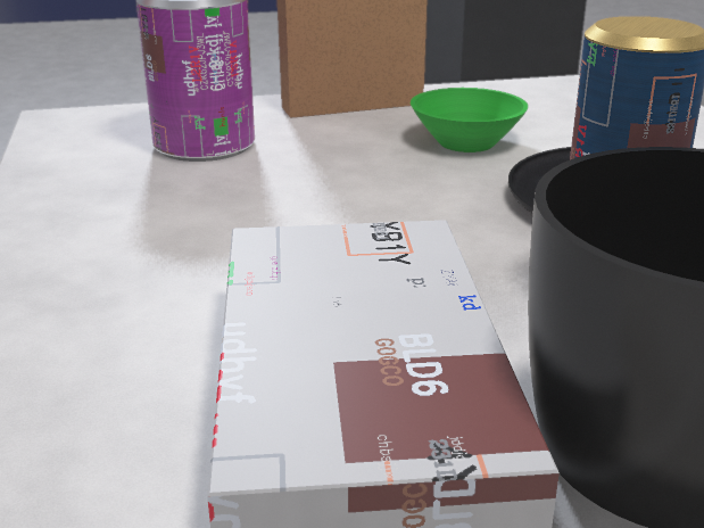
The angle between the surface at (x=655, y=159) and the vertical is 0 degrees.
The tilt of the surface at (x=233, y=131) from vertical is 0 degrees.
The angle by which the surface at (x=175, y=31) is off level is 90 degrees.
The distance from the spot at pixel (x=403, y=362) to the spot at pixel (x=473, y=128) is 312 mm.
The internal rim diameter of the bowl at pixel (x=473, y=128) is 78 mm.
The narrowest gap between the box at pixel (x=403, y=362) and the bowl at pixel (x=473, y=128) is 181 mm.
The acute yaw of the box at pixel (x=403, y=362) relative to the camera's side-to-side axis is 85 degrees.
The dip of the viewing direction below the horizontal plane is 27 degrees.
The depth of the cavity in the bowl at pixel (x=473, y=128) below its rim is 25 mm.
